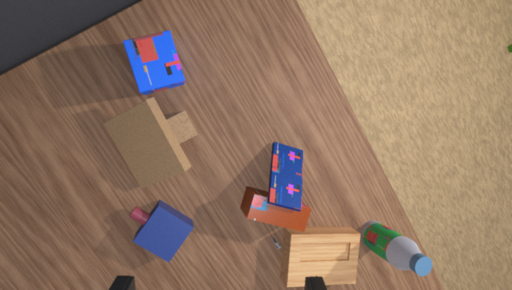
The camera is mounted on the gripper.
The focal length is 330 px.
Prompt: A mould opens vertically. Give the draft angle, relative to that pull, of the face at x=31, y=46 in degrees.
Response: 0

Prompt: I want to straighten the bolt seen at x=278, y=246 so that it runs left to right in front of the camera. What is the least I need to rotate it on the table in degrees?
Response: 54

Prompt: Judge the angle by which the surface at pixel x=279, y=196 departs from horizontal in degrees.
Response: 36

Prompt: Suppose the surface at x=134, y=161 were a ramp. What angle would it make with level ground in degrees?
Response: 35

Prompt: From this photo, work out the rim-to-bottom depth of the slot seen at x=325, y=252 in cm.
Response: 0.5

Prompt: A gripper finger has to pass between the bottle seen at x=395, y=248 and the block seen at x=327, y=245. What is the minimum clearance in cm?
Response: 2.1

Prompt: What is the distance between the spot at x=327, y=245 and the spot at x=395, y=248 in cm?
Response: 10.7

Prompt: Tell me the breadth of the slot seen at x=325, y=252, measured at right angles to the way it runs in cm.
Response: 3.2

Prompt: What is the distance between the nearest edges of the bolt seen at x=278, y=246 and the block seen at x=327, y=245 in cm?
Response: 0.4

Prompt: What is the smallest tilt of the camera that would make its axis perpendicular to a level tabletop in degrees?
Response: 15

